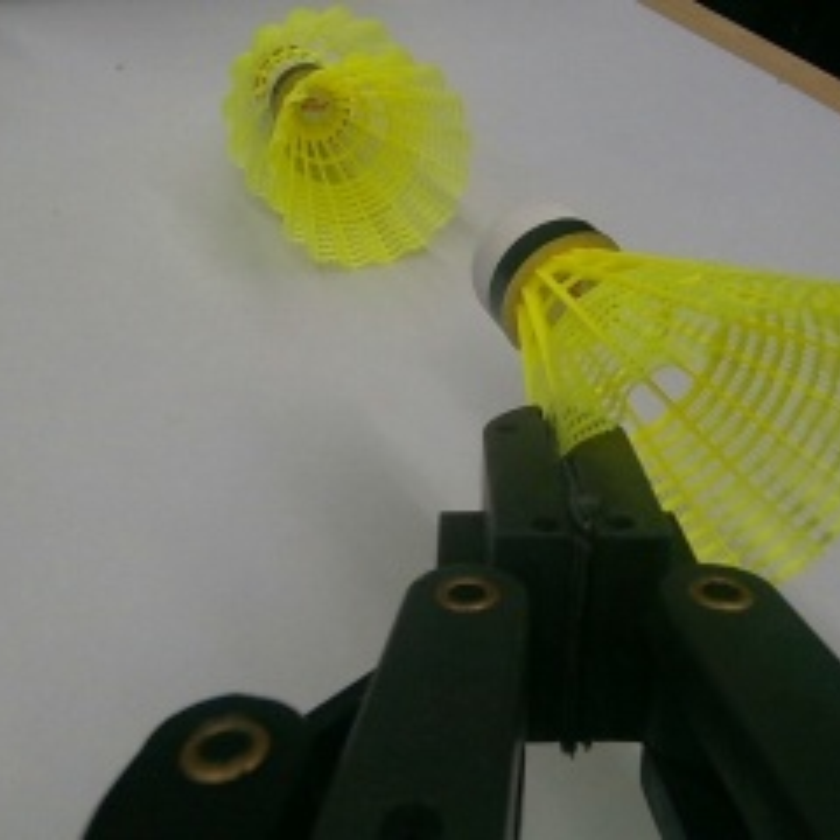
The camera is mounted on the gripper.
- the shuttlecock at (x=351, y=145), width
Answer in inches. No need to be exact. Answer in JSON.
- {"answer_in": 3}
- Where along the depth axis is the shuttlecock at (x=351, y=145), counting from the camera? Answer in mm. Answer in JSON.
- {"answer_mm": 261}
